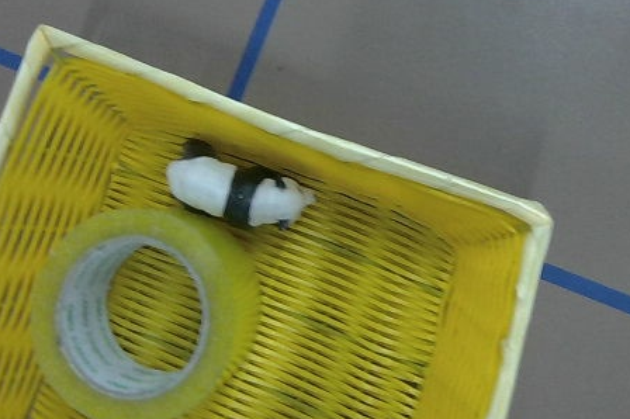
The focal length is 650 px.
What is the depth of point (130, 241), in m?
0.331
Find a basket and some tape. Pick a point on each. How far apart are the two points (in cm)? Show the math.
Basket: pixel (380, 367), depth ≈ 36.2 cm
Tape: pixel (120, 392), depth ≈ 32.5 cm
Gap in the image plane ≈ 13.0 cm
Depth gap = 36.2 − 32.5 = 3.7 cm
Distance = √(gap in the image plane² + depth gap²) = √(13.0² + 3.7²) = 13.5 cm
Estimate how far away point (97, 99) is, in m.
0.340
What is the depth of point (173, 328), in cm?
36.7
